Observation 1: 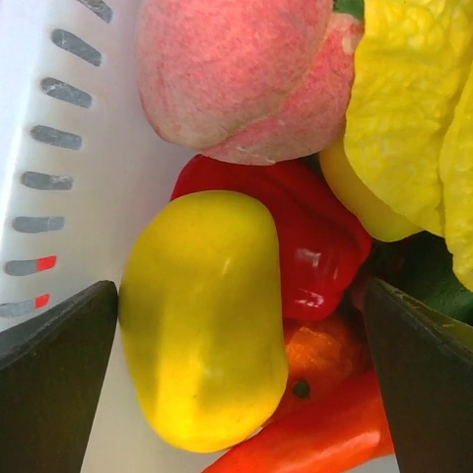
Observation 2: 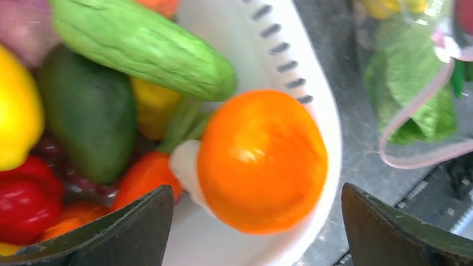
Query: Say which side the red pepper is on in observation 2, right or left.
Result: left
